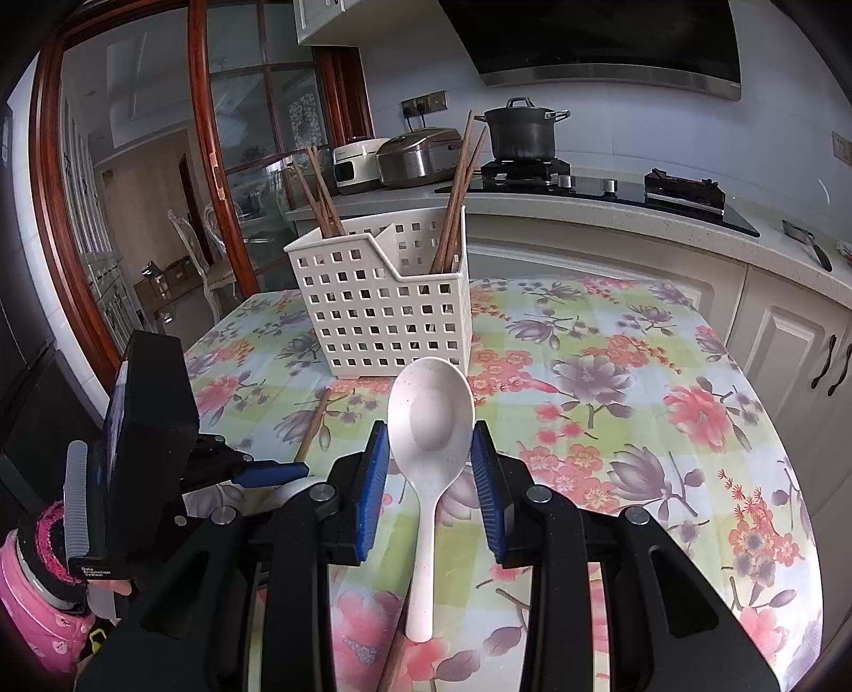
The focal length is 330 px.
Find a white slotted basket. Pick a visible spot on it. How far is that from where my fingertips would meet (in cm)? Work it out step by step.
Where the fingertips would meet: at (430, 442), depth ≈ 12.9 cm
White slotted basket: at (379, 313), depth ≈ 28.0 cm
Ahead = object depth − fingertip depth = 28.0 − 12.9 = 15.1 cm
Right of the fingertips ≈ -4.3 cm
Down from the fingertips ≈ -6.9 cm
Straight-line distance = √(ahead² + right² + down²) = √(15.1² + (-4.3)² + (-6.9)²) = 17.1 cm
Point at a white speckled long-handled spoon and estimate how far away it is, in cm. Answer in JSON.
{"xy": [430, 404], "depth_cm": 12.3}
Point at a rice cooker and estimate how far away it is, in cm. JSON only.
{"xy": [356, 169], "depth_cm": 115.3}
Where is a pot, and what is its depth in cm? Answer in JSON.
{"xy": [522, 131], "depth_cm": 70.7}
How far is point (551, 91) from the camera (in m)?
0.828
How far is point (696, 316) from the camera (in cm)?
34.1
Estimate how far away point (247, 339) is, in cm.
45.7
